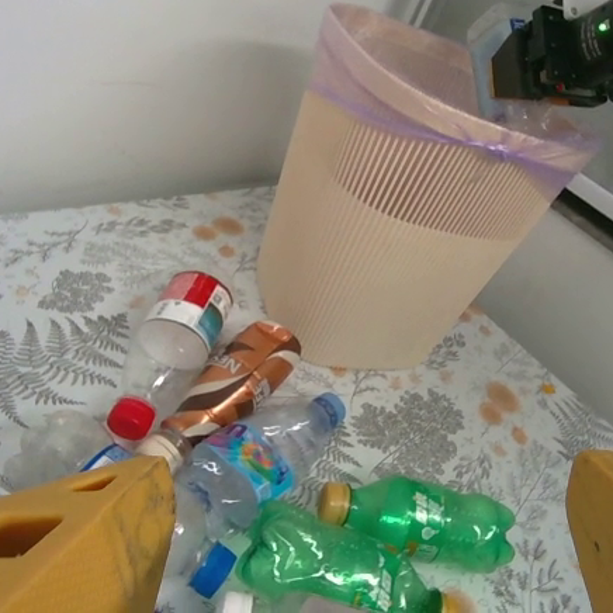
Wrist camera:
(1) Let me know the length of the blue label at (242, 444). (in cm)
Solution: 6.6
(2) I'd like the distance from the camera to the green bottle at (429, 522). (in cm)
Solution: 41.5
